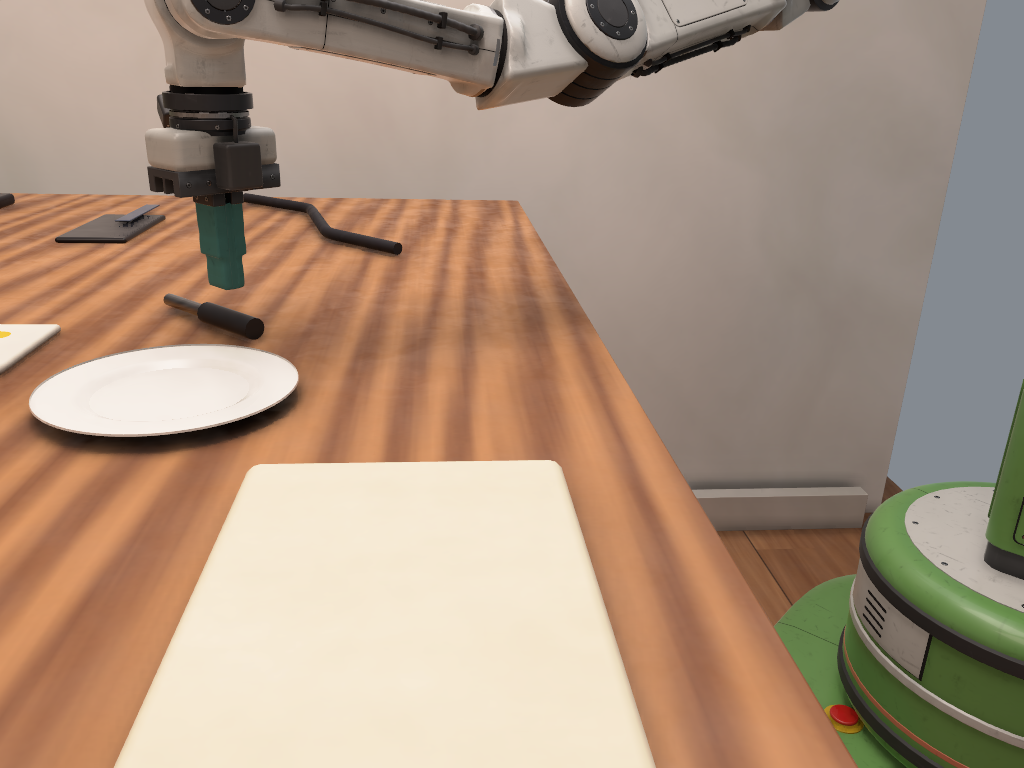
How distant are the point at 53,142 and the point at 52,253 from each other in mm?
698

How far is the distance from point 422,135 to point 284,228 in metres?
0.517

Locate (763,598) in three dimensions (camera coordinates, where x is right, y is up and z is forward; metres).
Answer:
(0.513, -0.437, 1.711)

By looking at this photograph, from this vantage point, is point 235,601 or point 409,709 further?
point 235,601

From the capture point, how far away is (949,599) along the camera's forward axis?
2.884 feet

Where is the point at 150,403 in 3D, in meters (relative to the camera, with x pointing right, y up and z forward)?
(-0.255, -0.014, 0.591)

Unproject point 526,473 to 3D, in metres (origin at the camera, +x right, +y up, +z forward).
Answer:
(0.008, -0.050, 0.469)

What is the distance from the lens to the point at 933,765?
91.3 centimetres

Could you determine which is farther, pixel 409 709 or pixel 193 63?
pixel 193 63

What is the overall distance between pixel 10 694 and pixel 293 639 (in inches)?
4.42

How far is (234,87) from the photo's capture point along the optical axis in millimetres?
674

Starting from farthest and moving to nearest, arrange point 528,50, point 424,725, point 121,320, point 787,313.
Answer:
point 787,313 → point 121,320 → point 528,50 → point 424,725

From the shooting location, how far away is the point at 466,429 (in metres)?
0.577

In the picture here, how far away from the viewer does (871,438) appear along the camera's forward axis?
1980 millimetres

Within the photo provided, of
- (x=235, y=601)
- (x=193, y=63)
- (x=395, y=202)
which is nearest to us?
(x=235, y=601)

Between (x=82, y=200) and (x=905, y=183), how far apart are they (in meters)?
1.593

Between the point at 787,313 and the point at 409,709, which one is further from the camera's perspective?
the point at 787,313

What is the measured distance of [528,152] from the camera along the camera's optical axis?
1675mm

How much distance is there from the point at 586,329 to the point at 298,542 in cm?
45.8

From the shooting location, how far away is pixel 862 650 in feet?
3.296

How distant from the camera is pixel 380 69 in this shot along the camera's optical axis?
5.237ft

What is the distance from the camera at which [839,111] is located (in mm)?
1700

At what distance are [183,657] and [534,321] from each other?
0.549 metres
